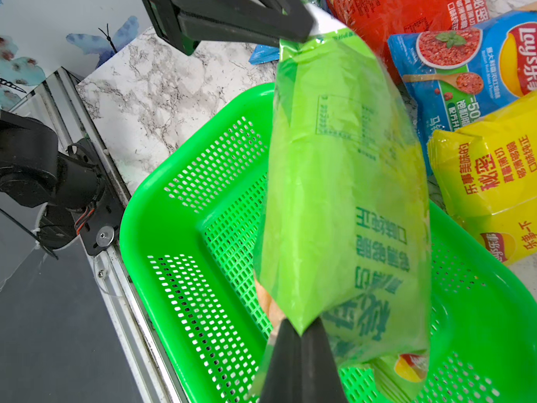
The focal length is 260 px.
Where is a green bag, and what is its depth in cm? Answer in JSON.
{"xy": [343, 181], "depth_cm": 9.5}
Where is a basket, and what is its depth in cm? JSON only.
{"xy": [136, 218], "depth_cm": 28.8}
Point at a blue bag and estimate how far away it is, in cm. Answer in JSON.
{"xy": [492, 64], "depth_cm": 28.9}
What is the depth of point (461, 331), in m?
0.265
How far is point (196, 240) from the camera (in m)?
0.363
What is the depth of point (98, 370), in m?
0.339
